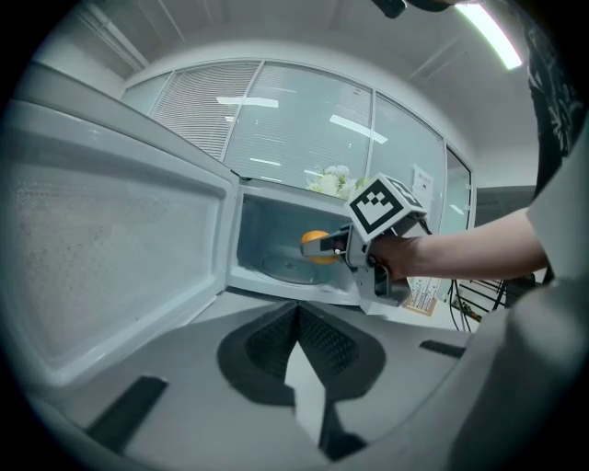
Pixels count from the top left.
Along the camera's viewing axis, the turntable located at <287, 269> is 385 mm out.
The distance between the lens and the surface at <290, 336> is 94 mm.
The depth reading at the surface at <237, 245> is 312 mm.
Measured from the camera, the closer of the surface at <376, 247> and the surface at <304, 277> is the surface at <376, 247>.
